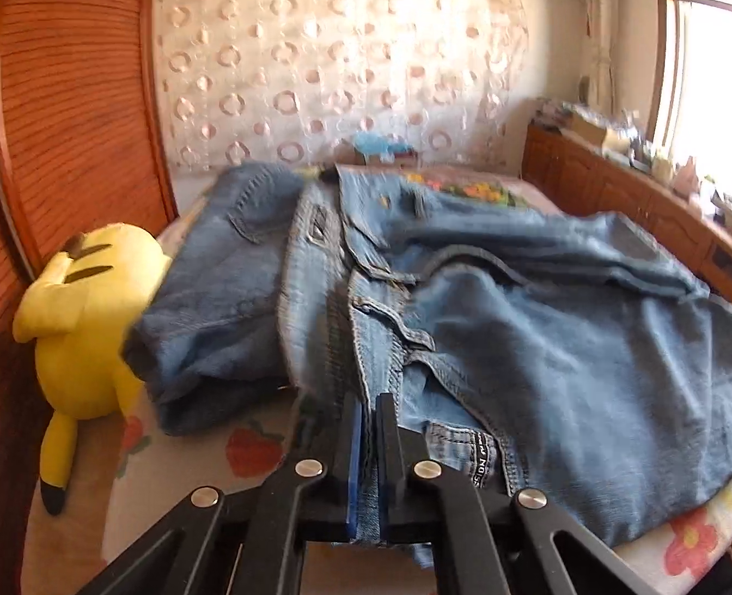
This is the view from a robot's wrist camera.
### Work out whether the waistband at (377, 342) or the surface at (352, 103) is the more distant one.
the surface at (352, 103)

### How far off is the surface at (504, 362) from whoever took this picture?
0.176 m

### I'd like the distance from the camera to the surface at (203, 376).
0.156 m

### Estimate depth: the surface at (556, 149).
1.647 m

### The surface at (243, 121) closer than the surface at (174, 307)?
no

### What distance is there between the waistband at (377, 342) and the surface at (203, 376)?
0.091 m

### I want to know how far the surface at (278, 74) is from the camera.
1.534 m

